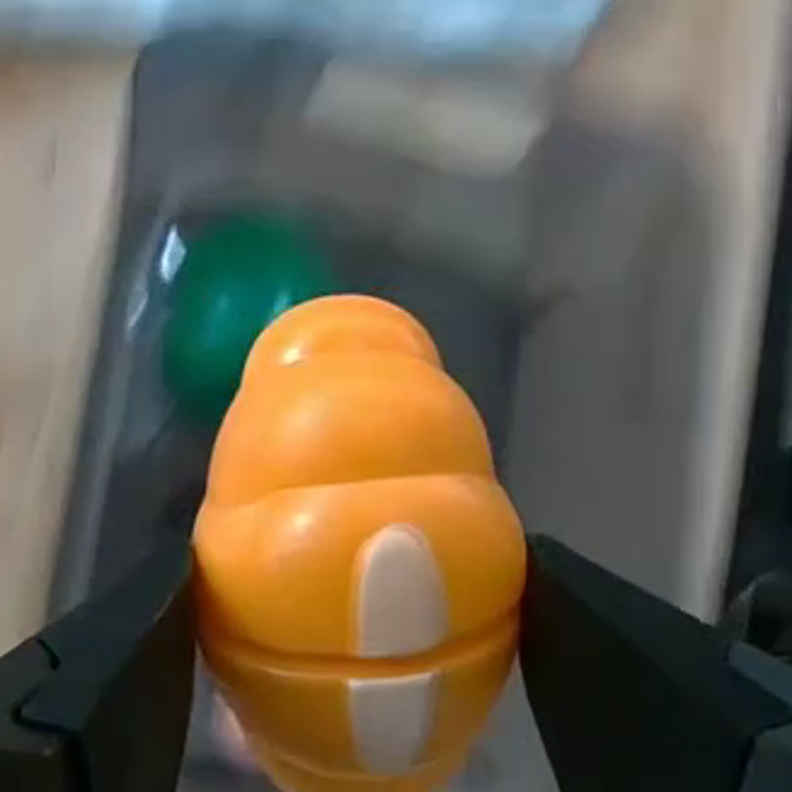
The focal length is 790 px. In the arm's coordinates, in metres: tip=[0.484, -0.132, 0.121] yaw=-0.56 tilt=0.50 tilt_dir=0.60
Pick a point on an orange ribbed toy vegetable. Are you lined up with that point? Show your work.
Orange ribbed toy vegetable: pixel (359, 536)
Where the gripper would land: (370, 580)
Offset right in the picture ≈ -0.008 m
Offset up in the picture ≈ 0.007 m
Picture right, in the arm's axes = (cos(yaw), sin(yaw)) = (cos(-0.56), sin(-0.56)) = (0.847, -0.531)
Picture up, in the arm's axes = (-sin(yaw), cos(yaw)) = (0.531, 0.847)
Move = offset right · picture right + offset up · picture up = -0.008 · (0.847, -0.531) + 0.007 · (0.531, 0.847) = (-0.003, 0.010) m
Target = tip + move = (0.484, -0.132) + (-0.003, 0.010) = (0.481, -0.122) m
Distance to move = √((-0.003)² + 0.010²) = 0.010 m
Lined up (within 0.02 m)? 0.010 < 0.02, so yes
